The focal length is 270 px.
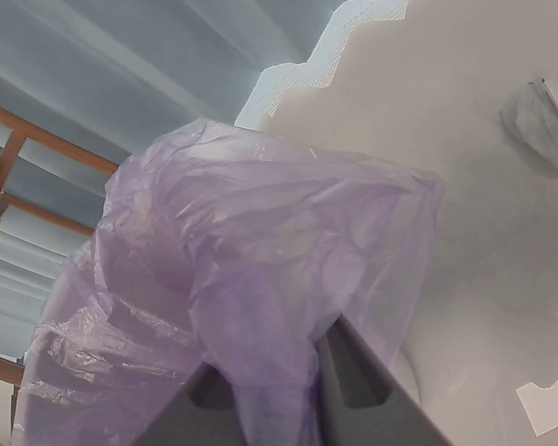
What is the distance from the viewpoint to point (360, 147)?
0.337 m

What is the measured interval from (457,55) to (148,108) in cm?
57.2

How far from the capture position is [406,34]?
329 mm

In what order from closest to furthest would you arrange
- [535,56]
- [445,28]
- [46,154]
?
1. [535,56]
2. [445,28]
3. [46,154]

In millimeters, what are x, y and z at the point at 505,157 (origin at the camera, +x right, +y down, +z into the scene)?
(228, -56, 219)

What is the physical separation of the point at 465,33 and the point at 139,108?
60.1 centimetres

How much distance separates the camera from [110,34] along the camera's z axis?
338 mm

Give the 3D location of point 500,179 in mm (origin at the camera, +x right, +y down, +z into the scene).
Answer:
(216, -33, 219)

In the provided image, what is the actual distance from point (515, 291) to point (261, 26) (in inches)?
20.83

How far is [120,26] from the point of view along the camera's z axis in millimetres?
338

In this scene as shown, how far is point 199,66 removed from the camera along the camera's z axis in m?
0.445

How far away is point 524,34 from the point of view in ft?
0.693

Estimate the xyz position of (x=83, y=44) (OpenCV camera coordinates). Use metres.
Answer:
(-0.388, -0.321, 0.388)

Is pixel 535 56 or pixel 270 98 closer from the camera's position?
pixel 535 56

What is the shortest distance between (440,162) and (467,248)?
0.326 feet

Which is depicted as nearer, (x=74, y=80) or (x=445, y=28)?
(x=445, y=28)

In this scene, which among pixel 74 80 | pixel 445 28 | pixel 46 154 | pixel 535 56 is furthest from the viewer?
pixel 46 154

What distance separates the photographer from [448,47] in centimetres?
28.2

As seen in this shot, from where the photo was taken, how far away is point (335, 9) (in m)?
0.432

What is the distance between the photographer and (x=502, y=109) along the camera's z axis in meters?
0.223

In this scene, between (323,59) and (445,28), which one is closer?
(445,28)

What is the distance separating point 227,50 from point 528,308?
1.927 ft

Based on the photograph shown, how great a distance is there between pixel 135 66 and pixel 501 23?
0.590 meters
